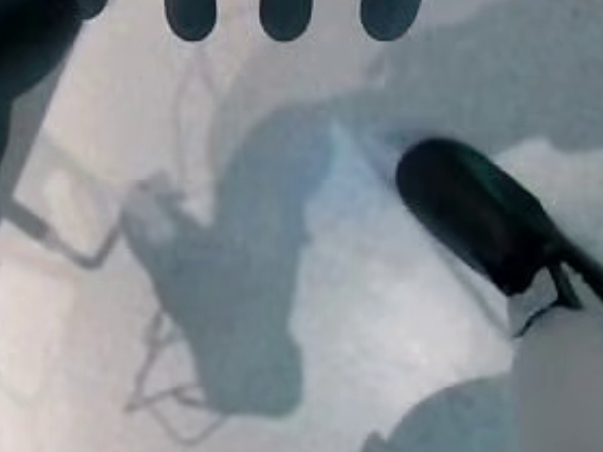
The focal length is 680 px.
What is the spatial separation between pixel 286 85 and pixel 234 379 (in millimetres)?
280

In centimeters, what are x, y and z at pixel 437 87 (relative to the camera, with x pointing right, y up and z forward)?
(11.2, 11.7, 58.6)

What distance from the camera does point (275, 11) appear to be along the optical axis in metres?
0.202

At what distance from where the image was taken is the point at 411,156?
581 mm

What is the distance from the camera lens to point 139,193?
0.670 m

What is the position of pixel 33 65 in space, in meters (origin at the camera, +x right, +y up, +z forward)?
(-0.031, 0.019, 0.075)

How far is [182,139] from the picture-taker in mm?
650

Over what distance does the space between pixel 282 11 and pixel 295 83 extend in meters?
0.418

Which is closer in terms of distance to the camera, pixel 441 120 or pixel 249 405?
pixel 441 120

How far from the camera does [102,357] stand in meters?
0.699

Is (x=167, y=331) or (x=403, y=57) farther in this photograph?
(x=167, y=331)

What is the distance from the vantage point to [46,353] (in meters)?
0.722

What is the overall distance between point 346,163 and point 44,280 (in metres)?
0.354

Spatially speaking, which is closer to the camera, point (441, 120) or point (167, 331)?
point (441, 120)

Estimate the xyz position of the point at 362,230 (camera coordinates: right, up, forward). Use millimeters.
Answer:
(51, -3, 611)

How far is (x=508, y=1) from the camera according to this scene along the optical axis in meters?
0.567

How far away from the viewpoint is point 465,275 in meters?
0.593

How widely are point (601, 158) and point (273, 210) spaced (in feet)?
0.877

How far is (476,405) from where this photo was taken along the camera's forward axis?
60.0 cm

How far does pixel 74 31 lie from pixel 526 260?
19.18 inches

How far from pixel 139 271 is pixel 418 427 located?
0.966 ft
